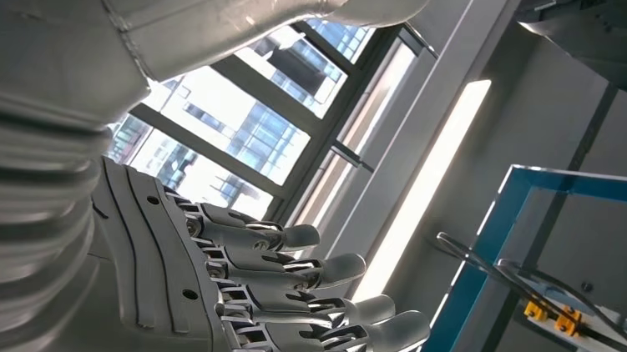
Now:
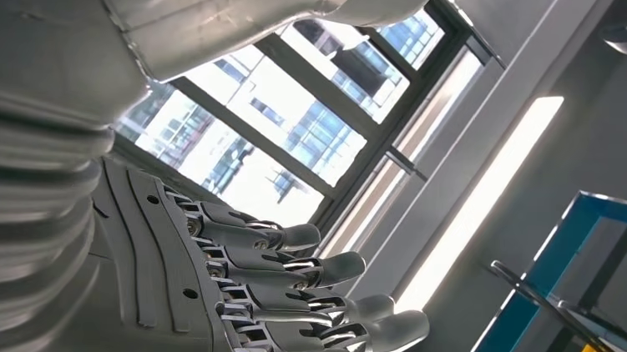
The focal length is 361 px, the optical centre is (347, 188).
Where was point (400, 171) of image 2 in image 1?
[347, 165]
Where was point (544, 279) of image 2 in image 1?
[488, 251]
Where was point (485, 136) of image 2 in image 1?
[425, 123]
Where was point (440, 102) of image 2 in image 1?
[379, 95]
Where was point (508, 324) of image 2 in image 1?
[460, 296]
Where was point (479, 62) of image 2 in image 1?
[413, 53]
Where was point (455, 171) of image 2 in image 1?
[400, 159]
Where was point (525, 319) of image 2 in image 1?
[475, 289]
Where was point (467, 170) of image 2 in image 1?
[411, 158]
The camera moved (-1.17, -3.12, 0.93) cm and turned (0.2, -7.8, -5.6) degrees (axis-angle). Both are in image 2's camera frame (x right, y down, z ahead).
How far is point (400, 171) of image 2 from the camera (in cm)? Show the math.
Match in image 1: (347, 165)
Lens distortion: small
With the camera's turn undone = (347, 165) rotated by (-0.2, 7.8, 5.6) degrees = (399, 169)
Parallax in y = 169 − 171 = -2 px, too small to triangulate
Depth by eye ≈ 333.7 cm
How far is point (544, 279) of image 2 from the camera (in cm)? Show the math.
Match in image 1: (488, 251)
Lens distortion: small
With the camera's turn undone = (488, 251) rotated by (-0.2, 7.8, 5.6) degrees = (541, 273)
Parallax in y = 273 − 279 = -6 px, too small to triangulate
Depth by eye ≈ 155.0 cm
